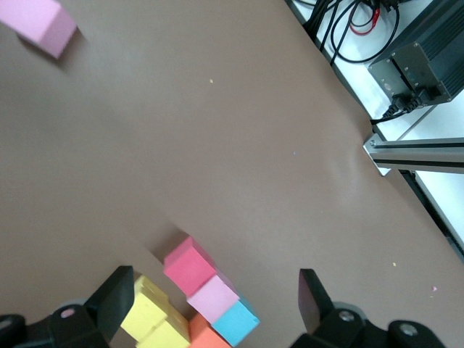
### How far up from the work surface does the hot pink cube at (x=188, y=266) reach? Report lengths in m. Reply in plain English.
It's 0.061 m tall.

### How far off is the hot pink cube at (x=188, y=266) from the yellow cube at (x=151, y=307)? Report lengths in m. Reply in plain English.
Around 0.083 m, point to point.

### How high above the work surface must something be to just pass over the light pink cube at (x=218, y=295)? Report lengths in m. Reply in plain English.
Its top is 0.064 m up.

